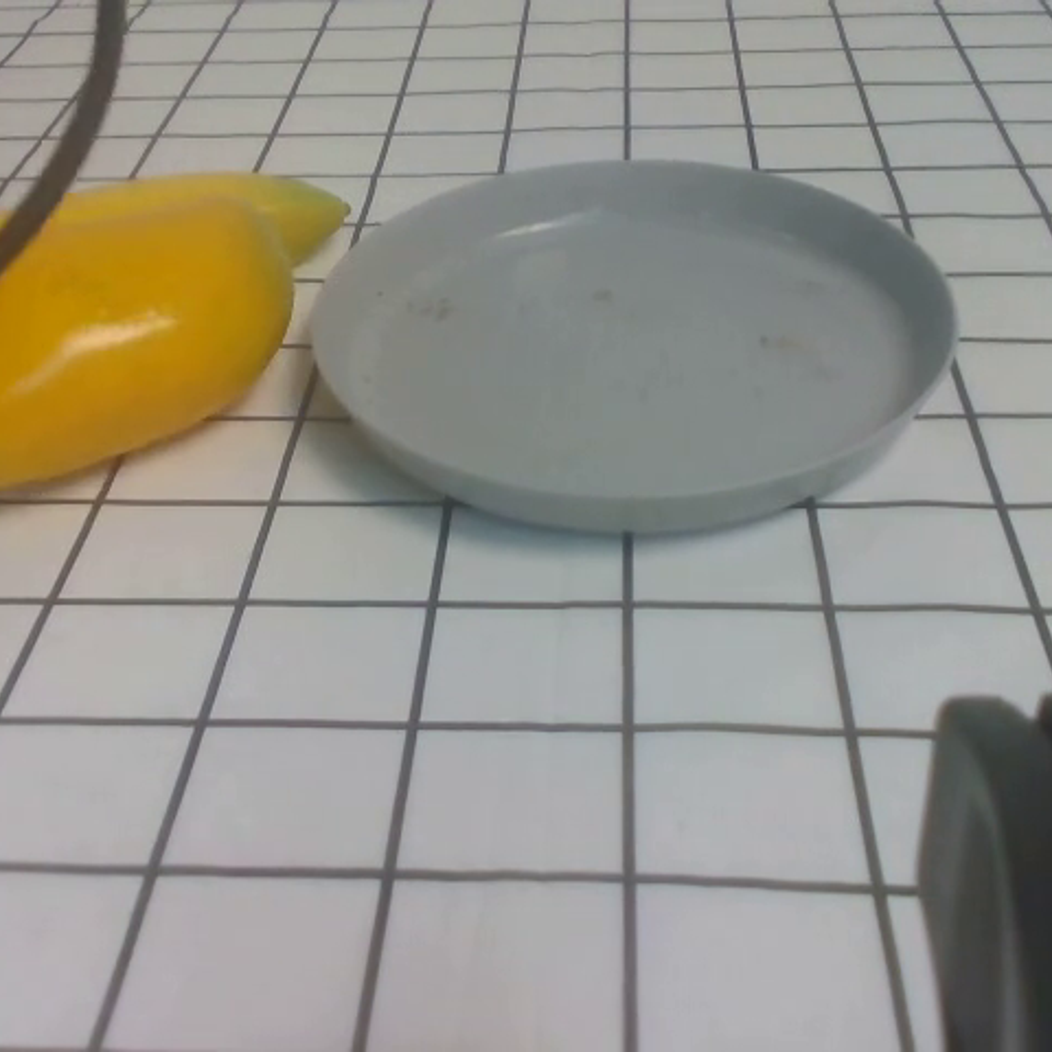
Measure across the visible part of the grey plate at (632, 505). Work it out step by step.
Actual span ≈ 18.9 cm
Edges: (312, 348), (954, 348)
Span in the image = 954 − 312 = 642 px
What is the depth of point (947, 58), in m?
0.59
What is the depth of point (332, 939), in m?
0.26
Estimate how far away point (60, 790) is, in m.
0.30
